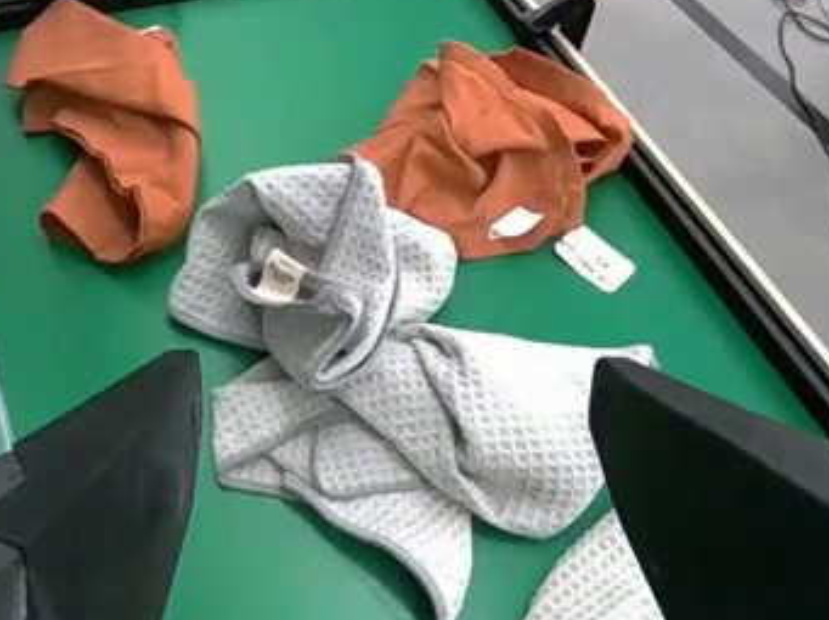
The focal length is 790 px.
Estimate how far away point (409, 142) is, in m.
0.544
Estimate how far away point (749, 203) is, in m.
1.814
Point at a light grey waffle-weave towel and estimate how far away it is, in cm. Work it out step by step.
Position in the image: (402, 419)
Edges: (191, 231), (571, 518)
Apparent size = sqrt((571 - 191)**2 + (518 - 231)**2) = 476 px
True size ~ 27.0 cm
Distance from the camera = focal length * true size / apparent size = 790 * 27.0 / 476 = 44.8 cm
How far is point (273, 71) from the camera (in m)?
0.668
